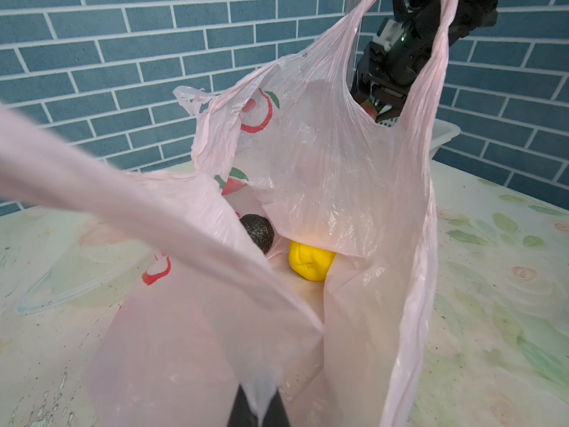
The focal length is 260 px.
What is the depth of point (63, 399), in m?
0.260
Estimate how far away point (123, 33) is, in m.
0.514
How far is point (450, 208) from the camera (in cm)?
46.2
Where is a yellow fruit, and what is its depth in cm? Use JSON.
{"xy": [310, 260], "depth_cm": 31.9}
